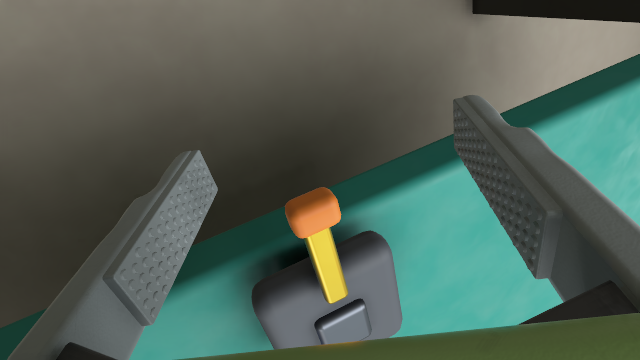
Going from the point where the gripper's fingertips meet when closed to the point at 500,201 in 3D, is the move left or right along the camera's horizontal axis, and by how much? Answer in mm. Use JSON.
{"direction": "right", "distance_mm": 51}

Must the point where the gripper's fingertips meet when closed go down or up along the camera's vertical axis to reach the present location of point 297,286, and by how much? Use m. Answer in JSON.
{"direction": "down", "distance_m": 0.066}

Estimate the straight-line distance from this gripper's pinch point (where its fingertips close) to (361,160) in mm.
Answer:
956

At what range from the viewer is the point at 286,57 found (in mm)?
865

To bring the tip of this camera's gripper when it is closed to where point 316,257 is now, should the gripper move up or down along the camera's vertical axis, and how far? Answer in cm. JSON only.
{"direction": "down", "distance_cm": 4.6}

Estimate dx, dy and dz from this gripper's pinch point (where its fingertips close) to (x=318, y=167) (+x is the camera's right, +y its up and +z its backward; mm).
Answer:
(-7, 25, -898)

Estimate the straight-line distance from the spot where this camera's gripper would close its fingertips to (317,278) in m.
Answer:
0.06

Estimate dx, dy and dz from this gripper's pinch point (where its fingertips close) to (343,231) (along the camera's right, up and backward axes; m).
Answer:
(0.012, -0.045, -0.067)

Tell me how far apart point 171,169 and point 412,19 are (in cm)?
97.3

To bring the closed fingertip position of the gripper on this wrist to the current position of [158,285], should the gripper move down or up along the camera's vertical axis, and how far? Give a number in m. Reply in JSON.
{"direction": "down", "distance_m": 0.046}

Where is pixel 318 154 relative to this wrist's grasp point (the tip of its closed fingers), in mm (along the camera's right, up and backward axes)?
(-6, 62, -878)

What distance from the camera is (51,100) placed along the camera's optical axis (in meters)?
0.72

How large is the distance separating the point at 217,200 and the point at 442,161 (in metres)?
0.83

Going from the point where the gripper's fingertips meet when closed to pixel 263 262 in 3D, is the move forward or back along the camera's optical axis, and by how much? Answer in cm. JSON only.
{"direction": "forward", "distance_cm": 5.4}

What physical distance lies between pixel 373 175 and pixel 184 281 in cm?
13.4

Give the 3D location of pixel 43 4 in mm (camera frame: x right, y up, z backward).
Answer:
(-524, 333, -654)

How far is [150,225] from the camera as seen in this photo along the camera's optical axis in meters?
0.11

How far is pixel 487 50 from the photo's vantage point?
3.567ft

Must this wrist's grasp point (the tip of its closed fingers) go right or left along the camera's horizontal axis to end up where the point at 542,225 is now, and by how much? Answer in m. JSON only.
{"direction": "right", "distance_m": 0.048}

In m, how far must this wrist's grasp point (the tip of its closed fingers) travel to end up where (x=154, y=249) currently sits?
0.07
